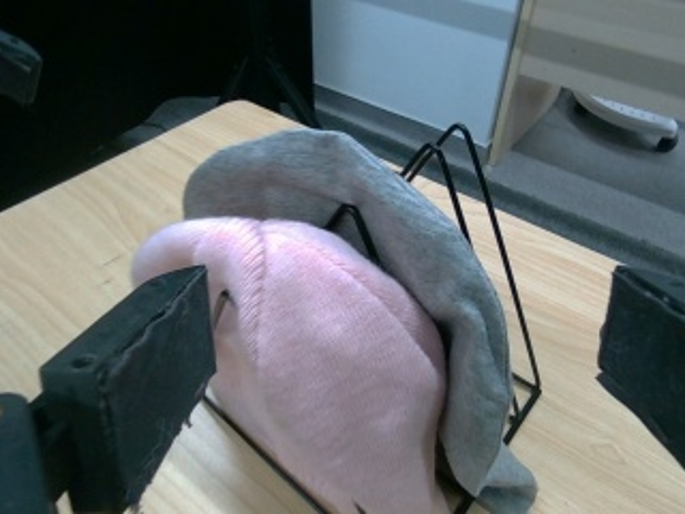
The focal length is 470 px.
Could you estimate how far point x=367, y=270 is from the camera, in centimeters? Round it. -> Around 17 cm.
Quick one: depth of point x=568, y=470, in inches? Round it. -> Around 11 in.
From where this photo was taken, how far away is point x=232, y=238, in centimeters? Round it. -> Around 15 cm.
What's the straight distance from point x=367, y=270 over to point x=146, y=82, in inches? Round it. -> Around 60 in.
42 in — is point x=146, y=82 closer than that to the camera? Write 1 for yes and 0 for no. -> 0
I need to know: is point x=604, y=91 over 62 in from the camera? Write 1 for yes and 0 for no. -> 0
